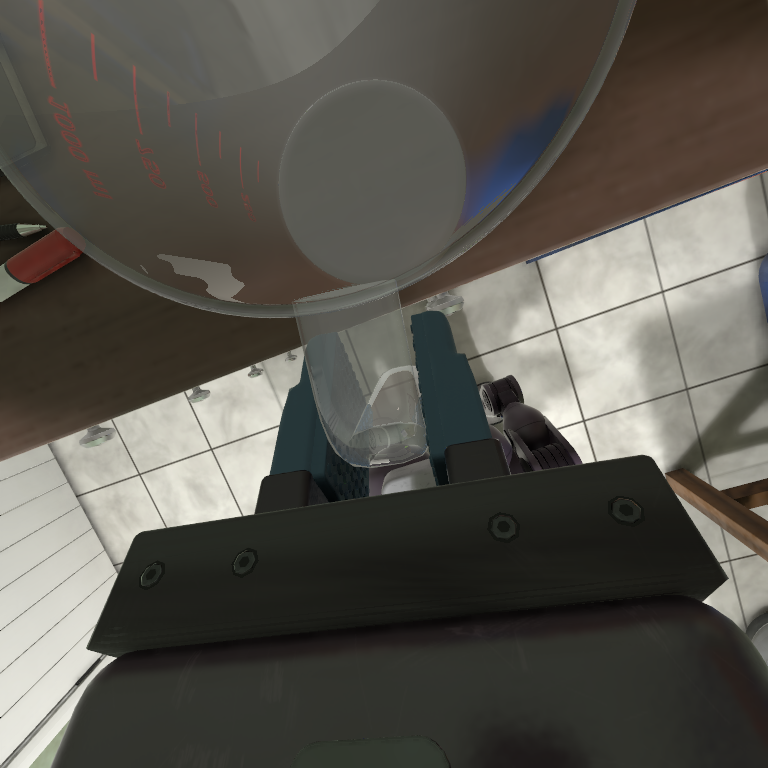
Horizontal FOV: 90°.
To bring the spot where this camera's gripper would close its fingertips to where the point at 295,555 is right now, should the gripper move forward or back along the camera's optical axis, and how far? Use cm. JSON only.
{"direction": "back", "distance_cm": 6.7}

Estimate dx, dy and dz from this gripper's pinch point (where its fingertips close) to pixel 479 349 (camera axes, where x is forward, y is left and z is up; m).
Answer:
(1.051, -0.292, 0.100)

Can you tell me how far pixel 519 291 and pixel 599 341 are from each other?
0.923 ft

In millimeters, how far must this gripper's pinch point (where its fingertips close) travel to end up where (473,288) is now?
1088

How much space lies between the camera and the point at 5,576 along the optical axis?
1151mm

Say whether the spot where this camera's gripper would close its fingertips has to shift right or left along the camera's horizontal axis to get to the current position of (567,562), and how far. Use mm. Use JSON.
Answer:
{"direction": "right", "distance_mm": 25}

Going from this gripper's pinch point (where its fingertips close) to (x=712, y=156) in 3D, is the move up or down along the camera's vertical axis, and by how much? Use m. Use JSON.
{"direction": "up", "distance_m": 0.121}

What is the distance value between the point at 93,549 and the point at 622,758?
6.084 feet

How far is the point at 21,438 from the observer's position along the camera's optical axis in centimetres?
29.6

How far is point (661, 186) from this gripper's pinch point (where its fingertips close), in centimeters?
21.0

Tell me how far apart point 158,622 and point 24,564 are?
65.55 inches

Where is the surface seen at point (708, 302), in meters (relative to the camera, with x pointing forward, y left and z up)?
(1.094, -0.922, 0.232)

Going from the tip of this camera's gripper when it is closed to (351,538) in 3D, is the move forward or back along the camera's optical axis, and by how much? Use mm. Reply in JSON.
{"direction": "back", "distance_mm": 67}

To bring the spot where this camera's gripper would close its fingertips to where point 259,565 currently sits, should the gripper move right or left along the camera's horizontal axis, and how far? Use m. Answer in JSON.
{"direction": "left", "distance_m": 0.022}

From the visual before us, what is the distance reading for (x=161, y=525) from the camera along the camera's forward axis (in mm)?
1424

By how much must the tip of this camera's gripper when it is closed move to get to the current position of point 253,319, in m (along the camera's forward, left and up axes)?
(0.128, 0.089, 0.037)

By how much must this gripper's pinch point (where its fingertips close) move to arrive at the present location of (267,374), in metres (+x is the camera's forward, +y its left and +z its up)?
(1.135, 0.384, 0.025)

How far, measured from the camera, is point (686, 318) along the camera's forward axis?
1108 mm

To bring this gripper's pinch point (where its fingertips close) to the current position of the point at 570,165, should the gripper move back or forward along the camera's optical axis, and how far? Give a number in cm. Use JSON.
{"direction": "forward", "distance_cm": 9.1}

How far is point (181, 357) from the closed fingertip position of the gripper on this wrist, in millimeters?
200
